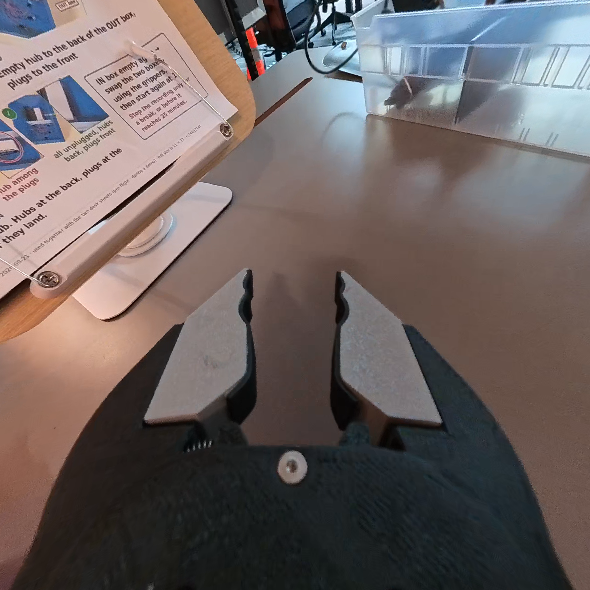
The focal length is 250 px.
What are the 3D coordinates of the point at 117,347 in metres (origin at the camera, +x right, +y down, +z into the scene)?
(-0.176, 0.052, 0.245)

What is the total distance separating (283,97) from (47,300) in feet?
1.687

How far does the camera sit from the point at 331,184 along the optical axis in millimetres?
298

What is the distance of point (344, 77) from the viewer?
457 mm

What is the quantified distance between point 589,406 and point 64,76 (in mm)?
401

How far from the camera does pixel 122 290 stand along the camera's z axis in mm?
284

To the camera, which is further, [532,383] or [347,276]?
[532,383]

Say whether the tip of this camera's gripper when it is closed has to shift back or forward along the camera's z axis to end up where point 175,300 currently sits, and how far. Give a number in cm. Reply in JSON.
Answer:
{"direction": "forward", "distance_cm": 10.8}

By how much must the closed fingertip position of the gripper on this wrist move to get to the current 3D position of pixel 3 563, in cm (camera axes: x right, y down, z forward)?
(-19.7, 19.6, 1.5)

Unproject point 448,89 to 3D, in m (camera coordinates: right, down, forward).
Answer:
(0.164, -0.220, 0.264)

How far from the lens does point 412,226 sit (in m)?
0.233

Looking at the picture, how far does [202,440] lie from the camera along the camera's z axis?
65mm

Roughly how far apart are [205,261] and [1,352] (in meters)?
0.259

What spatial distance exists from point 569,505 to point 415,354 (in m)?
0.128

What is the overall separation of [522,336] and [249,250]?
23.9cm

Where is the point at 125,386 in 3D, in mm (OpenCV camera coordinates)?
(-48, 26, 70)

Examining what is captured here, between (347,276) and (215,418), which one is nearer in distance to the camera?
(215,418)

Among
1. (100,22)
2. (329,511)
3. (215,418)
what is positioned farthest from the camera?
(100,22)

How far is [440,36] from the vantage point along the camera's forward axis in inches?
9.27

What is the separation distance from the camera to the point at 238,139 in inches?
10.32

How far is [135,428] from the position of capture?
6.0cm

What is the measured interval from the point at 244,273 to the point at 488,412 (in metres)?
0.104

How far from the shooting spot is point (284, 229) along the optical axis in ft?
0.903

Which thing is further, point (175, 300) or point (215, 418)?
point (175, 300)

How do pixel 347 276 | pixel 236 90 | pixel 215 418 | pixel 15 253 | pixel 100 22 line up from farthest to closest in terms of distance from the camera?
1. pixel 236 90
2. pixel 100 22
3. pixel 15 253
4. pixel 347 276
5. pixel 215 418

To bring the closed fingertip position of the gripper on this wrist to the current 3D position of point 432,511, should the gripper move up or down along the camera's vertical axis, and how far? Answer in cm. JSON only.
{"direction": "down", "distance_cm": 5.4}

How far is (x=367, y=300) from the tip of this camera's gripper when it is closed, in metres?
0.059
